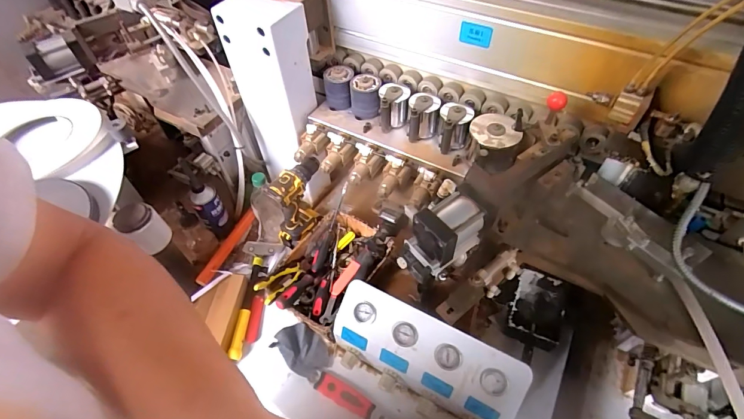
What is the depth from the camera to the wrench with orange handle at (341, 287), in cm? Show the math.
Edges: (354, 259), (320, 323)
Physical size across the view: about 16.8 cm
Apparent size = sqrt((354 - 320)^2 + (323 - 259)^2) = 72 px
Focal length: about 380 px
Distance = focal length * physical size / apparent size = 380 * 16.8 / 72 = 88.7 cm
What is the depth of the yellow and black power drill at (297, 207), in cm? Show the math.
Edges: (295, 165), (292, 248)
Physical size across the view: about 20.3 cm
Apparent size = sqrt((295 - 292)^2 + (248 - 165)^2) = 83 px
Distance = focal length * physical size / apparent size = 380 * 20.3 / 83 = 92.9 cm
